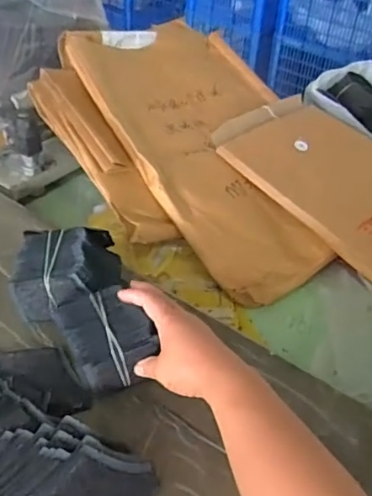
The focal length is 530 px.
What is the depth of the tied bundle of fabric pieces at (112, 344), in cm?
54.5
